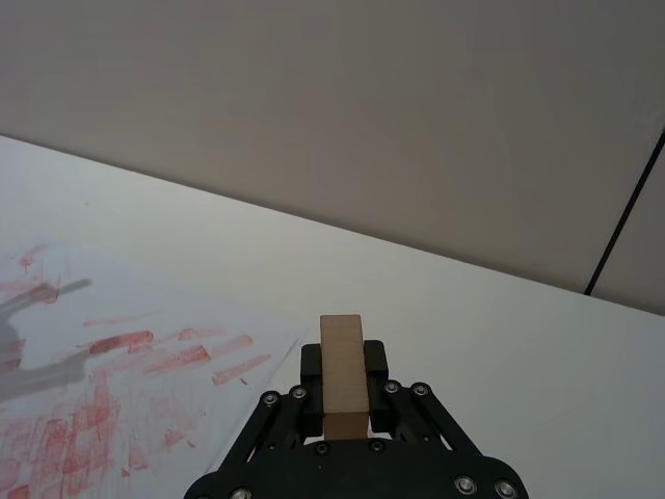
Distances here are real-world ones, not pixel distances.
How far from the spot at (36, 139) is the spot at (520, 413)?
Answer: 68.8 centimetres.
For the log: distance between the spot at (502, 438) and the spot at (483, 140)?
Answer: 21.8 centimetres.
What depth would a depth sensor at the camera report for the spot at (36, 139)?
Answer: 58.6 centimetres.
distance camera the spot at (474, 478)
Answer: 9.9 centimetres.
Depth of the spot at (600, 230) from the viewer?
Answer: 32.5 centimetres.
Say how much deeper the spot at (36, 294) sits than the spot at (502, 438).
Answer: 8.2 centimetres.
